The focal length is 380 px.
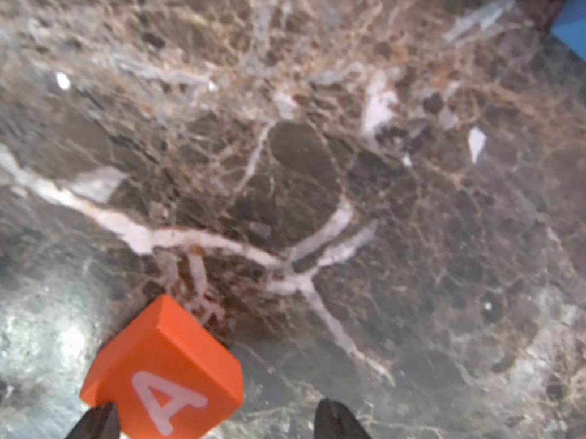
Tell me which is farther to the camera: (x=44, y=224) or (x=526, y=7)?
(x=526, y=7)

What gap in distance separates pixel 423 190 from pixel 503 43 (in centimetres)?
4.1

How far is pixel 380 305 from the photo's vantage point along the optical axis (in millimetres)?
123

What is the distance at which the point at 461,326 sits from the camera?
0.133 m

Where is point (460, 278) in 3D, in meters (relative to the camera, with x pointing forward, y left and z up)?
(0.129, -0.048, -0.016)

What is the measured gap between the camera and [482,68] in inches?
4.50

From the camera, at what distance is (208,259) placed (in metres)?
0.103

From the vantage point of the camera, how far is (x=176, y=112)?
91 millimetres

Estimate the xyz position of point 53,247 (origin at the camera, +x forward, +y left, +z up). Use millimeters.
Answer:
(89, 62, -7)

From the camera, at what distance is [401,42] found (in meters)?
0.106

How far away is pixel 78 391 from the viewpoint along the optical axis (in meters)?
0.100

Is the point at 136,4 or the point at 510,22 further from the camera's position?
the point at 510,22

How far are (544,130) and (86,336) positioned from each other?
13.9cm

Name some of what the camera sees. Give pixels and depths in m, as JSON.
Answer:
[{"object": "block", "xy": [163, 377], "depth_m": 0.090}, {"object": "table", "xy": [260, 125], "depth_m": 0.099}]

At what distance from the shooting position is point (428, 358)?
13.3 centimetres

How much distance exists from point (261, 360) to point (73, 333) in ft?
0.179

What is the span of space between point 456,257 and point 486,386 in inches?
1.76

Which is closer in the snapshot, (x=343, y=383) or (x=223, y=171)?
(x=223, y=171)
